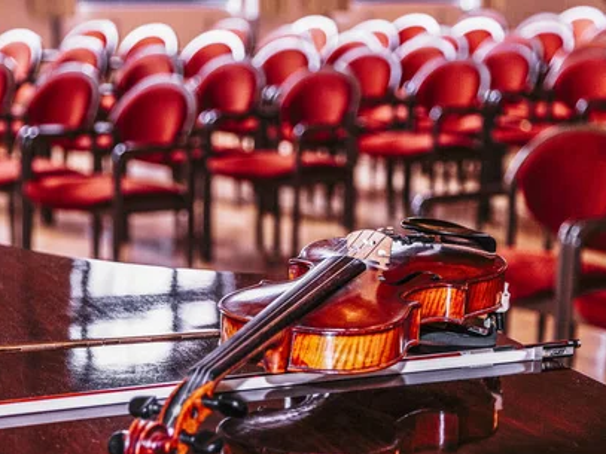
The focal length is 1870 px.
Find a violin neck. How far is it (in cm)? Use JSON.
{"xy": [270, 323], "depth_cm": 192.8}
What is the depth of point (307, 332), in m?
1.95
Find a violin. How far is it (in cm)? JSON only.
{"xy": [322, 325], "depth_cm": 195.5}
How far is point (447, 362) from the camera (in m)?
2.11
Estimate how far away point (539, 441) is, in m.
1.95
